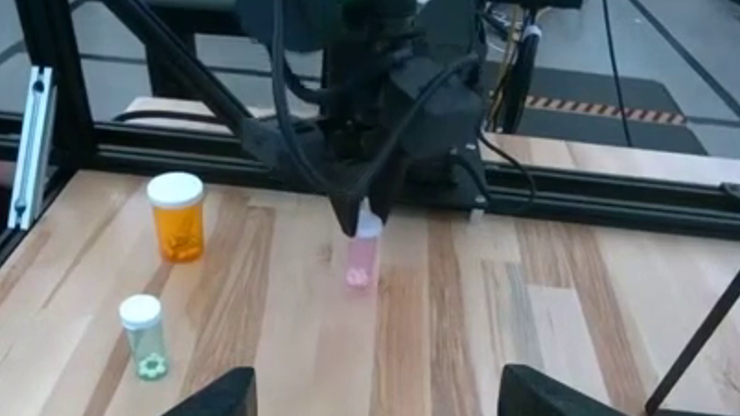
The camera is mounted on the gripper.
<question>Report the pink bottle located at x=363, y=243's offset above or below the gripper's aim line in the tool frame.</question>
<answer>For the arm to point straight at the pink bottle located at x=363, y=243, its up/down shift in the tool frame is 78 mm down.</answer>
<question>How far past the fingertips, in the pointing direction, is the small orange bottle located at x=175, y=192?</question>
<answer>The gripper's remaining advance to be level with the small orange bottle located at x=175, y=192 is 392 mm.</answer>
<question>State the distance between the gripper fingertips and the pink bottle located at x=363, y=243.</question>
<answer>From the fingertips, the distance to the pink bottle located at x=363, y=243 comes to 370 mm.</answer>
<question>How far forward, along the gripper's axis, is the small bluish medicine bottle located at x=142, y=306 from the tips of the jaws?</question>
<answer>Along the gripper's pointing direction, the small bluish medicine bottle located at x=142, y=306 lies ahead of the fingertips by 268 mm.</answer>
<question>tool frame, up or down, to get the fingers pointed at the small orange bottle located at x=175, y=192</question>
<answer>In the gripper frame, the vertical direction toward the small orange bottle located at x=175, y=192 is down.</answer>
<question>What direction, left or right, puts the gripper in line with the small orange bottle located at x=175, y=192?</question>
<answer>The small orange bottle located at x=175, y=192 is positioned to the gripper's left.</answer>
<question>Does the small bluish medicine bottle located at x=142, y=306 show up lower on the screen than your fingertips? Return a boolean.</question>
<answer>False.</answer>
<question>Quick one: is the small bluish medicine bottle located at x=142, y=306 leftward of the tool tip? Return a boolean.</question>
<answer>true</answer>
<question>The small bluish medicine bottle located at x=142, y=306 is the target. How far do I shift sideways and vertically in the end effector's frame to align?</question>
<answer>To line the gripper up with the small bluish medicine bottle located at x=142, y=306 in its own frame, it should move 132 mm left and 93 mm down.</answer>
